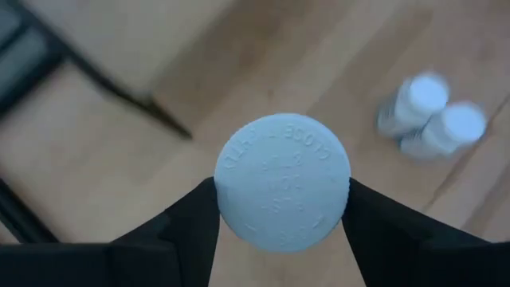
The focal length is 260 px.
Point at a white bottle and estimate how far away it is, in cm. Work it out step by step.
Location: (420, 99)
Edge pixels: (398, 91), (426, 122)
Size in the image = √((426 - 398)² + (122 - 91)²) = 42 px
True size ≈ 4.3 cm
Distance = focal length × true size / size in the image = 260 × 4.3 / 42 = 26.6 cm
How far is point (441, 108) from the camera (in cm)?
25.9
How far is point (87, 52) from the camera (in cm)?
37.1
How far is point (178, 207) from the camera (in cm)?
7.8
